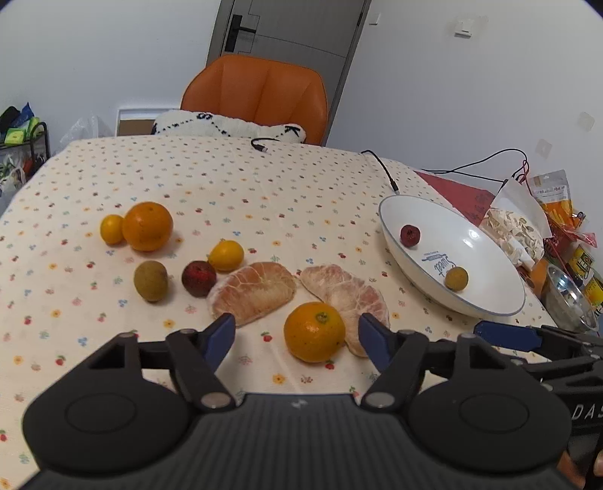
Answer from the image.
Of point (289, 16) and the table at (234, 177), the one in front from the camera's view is the table at (234, 177).
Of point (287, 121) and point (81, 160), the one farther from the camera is point (287, 121).
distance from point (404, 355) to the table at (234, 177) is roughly 32 cm
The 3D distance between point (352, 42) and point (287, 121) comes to 116 cm.
